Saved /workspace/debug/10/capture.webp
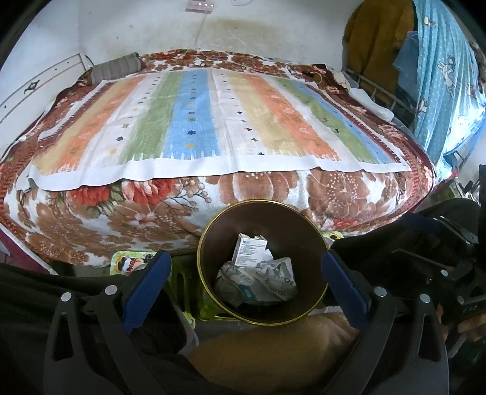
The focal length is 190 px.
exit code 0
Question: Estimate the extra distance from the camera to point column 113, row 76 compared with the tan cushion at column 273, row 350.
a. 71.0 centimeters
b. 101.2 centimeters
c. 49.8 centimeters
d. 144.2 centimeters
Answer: c

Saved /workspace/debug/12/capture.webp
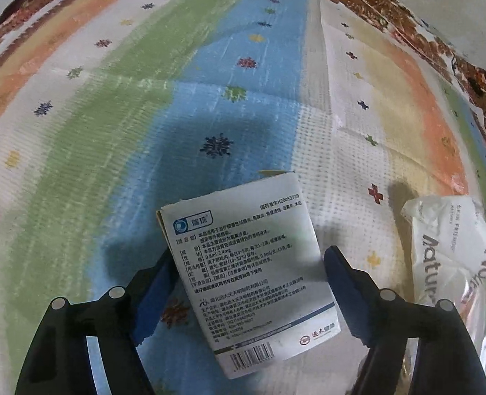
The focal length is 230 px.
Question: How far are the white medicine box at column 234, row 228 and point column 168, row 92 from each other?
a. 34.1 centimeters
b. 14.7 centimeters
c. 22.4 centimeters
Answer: b

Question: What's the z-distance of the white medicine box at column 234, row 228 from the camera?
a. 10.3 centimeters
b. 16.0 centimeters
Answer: a

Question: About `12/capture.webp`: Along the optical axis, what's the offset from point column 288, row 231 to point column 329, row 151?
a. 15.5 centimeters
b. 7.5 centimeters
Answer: b

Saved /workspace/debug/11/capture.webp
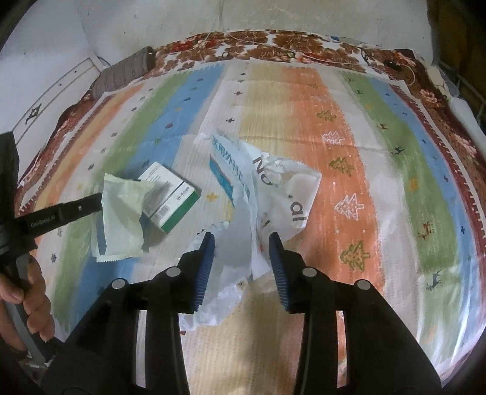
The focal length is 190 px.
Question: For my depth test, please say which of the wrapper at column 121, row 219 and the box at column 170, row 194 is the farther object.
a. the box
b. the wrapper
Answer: a

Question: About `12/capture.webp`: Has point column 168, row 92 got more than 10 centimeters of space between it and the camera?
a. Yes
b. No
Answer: a

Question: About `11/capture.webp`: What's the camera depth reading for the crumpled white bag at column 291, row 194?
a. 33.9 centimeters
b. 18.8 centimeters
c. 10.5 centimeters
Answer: b

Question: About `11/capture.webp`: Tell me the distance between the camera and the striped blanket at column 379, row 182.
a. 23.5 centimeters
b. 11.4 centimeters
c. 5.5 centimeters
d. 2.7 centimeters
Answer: a

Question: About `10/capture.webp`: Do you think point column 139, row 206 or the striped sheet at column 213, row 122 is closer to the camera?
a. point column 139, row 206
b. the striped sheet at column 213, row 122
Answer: a

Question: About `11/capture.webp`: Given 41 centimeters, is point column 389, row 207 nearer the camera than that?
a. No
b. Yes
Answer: b

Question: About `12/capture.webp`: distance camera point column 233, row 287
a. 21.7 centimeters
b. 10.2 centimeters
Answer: b

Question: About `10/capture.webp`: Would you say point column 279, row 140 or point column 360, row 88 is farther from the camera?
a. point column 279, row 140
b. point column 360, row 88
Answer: b

